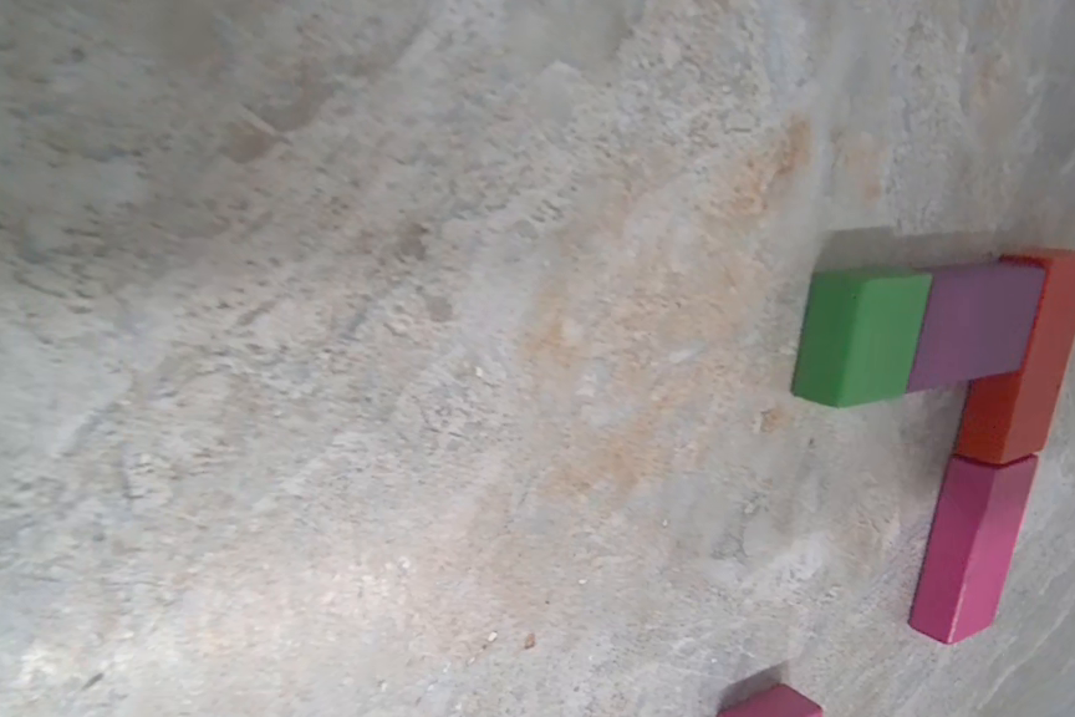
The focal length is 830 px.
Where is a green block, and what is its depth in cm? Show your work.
Position in the image: (862, 321)
Opposite edges: (802, 325), (916, 346)
Apparent size = sqrt((916 - 802)**2 + (346 - 325)**2) = 116 px
Physical size ~ 3.1 cm
Distance from the camera = focal length * physical size / apparent size = 830 * 3.1 / 116 = 22.2 cm
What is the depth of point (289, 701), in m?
0.17
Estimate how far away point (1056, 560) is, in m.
0.34
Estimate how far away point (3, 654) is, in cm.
13.6
